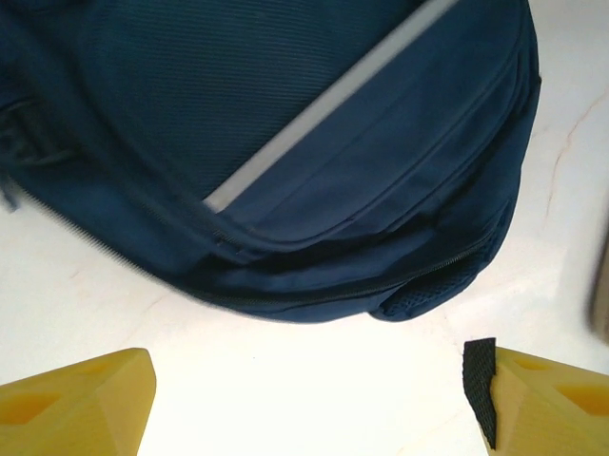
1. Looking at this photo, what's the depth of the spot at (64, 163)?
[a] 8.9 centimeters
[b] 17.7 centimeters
b
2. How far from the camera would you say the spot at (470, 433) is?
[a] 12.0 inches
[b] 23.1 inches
a
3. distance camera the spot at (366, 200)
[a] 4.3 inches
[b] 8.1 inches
b
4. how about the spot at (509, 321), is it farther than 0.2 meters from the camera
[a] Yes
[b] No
a
